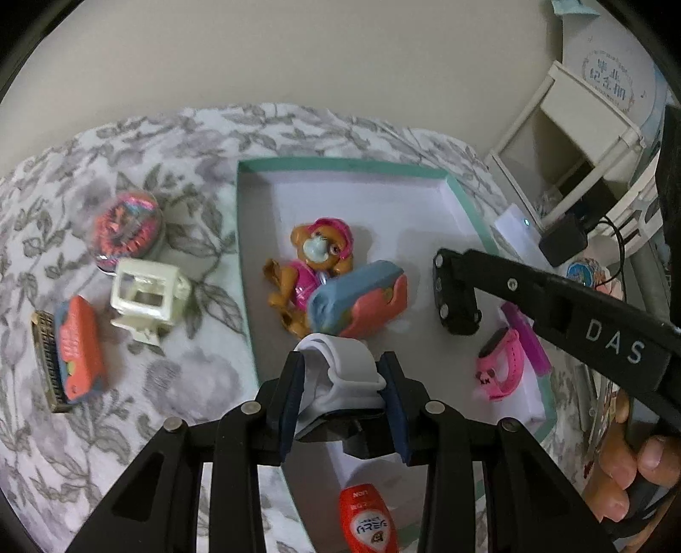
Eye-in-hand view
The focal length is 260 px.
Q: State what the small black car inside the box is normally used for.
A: playing with
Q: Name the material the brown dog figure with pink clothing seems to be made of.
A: plastic
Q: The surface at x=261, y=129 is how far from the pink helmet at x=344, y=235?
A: 20.7 cm.
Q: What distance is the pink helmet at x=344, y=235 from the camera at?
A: 16.9 cm.
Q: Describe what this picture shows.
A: A black gripper grasps a white object over a shallow box with teal edges, with a dog figure, a small black car and other little items in and around it on a floral-patterned cloth.
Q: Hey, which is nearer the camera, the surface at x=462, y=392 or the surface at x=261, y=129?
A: The surface at x=462, y=392.
